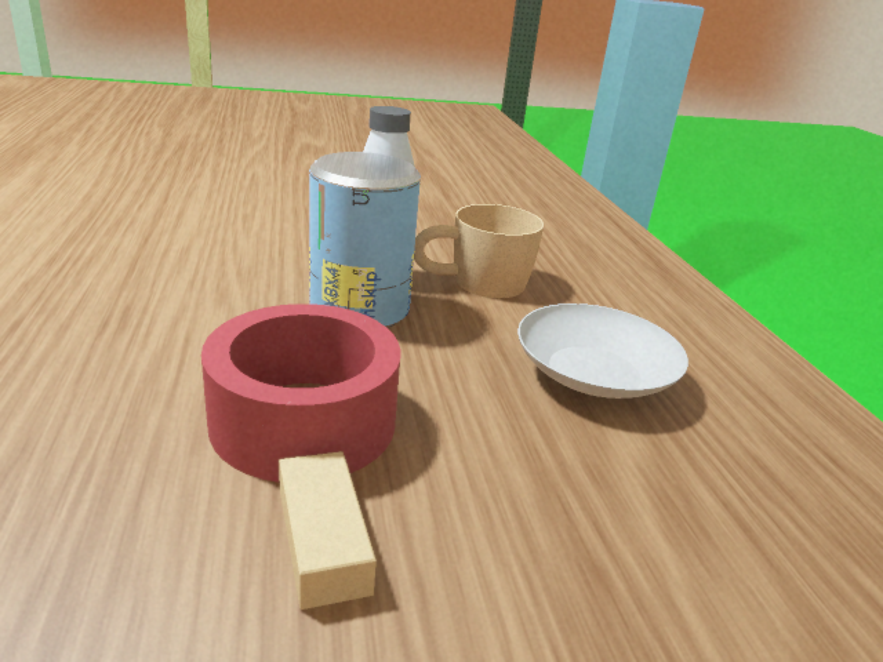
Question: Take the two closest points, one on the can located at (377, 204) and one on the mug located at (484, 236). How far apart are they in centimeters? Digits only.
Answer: 2.1

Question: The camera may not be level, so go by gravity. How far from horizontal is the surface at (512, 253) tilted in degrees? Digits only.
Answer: 87

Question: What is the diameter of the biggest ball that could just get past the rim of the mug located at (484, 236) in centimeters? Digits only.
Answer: 6.9

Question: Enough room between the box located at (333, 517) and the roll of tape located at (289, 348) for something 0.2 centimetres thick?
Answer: Yes

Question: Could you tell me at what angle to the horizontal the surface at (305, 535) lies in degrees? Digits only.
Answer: 0

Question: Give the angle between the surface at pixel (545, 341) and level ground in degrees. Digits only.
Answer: 34

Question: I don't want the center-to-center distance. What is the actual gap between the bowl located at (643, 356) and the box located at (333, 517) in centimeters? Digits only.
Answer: 14.1

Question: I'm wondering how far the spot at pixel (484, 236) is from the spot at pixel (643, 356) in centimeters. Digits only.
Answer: 14.9

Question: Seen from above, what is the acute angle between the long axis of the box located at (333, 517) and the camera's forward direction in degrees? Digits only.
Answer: 21

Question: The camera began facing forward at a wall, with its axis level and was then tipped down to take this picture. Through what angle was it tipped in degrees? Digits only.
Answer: 29

